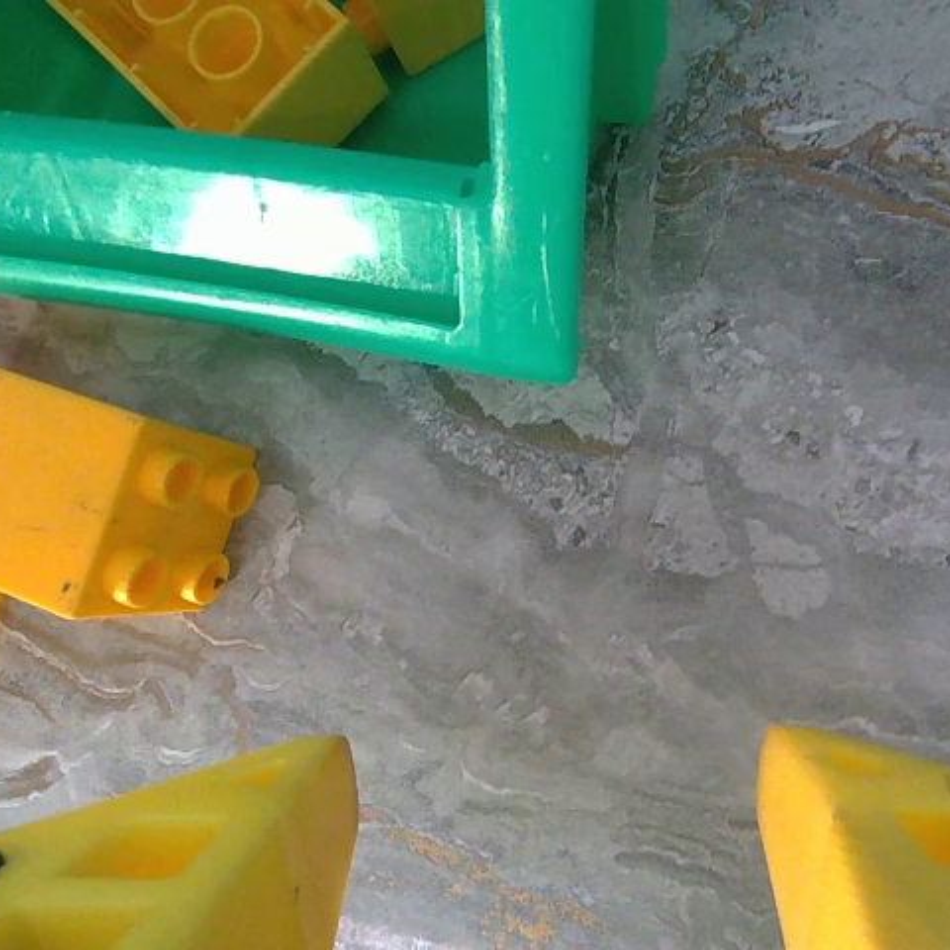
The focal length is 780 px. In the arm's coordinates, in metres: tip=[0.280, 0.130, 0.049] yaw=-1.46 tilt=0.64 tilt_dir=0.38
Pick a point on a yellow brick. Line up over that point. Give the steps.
Yellow brick: pixel (74, 507)
Going straight down, the gripper lands at: (598, 727)
Error right in the image ~ -0.072 m
Error up in the image ~ 0.035 m
Image right, in the arm's axes = (cos(yaw), sin(yaw)) = (cos(-1.46), sin(-1.46)) = (0.111, -0.994)
Image up, in the arm's axes = (-sin(yaw), cos(yaw)) = (0.994, 0.111)
Move = error right * image right + error up * image up = -0.072 * (0.111, -0.994) + 0.035 * (0.994, 0.111) = (0.027, 0.075) m
New position = tip + move = (0.280, 0.130) + (0.027, 0.075) = (0.307, 0.205) m
Length of the move = sqrt(0.027**2 + 0.075**2) = 0.080 m
Lined up to begin with (within 0.02 m)? 0.080 >= 0.02, so no
